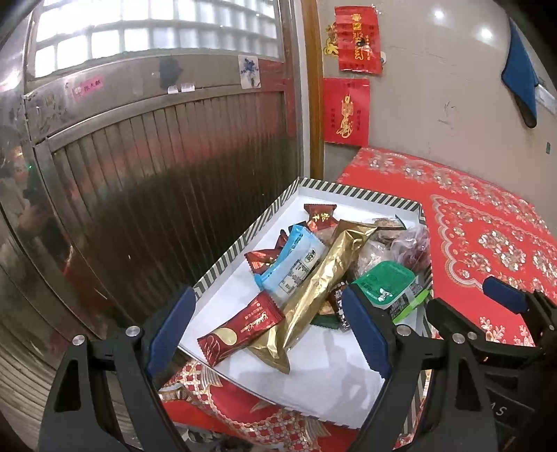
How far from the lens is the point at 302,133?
71.0 cm

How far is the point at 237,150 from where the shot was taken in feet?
1.54

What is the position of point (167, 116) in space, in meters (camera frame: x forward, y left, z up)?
(0.292, 0.166, 0.185)

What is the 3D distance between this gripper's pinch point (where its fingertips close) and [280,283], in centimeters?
6.9

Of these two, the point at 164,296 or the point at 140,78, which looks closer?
the point at 140,78

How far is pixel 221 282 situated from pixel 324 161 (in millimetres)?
746

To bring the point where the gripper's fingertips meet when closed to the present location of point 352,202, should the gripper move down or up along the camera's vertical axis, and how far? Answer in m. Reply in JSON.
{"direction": "up", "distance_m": 0.078}

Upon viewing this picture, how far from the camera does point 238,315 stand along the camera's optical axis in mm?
179

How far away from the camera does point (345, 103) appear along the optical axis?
64.7cm

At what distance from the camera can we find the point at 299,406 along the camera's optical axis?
0.13 m

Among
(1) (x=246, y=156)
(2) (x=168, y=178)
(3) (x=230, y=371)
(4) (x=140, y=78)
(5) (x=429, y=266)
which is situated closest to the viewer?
(3) (x=230, y=371)

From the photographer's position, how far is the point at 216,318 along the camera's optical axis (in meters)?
0.20

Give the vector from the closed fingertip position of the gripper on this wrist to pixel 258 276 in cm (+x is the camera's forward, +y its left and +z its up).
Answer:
(6.6, 0.9, -1.0)

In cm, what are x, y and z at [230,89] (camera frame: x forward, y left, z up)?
(37.8, 7.8, 29.0)

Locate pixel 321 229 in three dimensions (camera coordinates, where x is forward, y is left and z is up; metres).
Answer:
(0.280, -0.071, -0.002)

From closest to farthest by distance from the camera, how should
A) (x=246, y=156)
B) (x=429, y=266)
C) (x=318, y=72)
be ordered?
(x=429, y=266) → (x=246, y=156) → (x=318, y=72)

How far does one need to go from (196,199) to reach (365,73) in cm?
69.9

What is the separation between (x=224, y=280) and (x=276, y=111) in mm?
512

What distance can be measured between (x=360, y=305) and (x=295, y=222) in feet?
0.80

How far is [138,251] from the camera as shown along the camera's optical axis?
1.038 feet

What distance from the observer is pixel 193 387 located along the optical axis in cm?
13.8

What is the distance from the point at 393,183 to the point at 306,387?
45.5cm

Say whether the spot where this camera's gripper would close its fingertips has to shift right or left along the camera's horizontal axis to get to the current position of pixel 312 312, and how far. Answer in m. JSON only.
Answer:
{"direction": "right", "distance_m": 0.038}

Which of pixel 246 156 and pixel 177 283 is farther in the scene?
pixel 246 156

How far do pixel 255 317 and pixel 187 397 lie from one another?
9.8 cm

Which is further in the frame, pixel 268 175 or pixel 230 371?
pixel 268 175

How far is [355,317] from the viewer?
89 mm
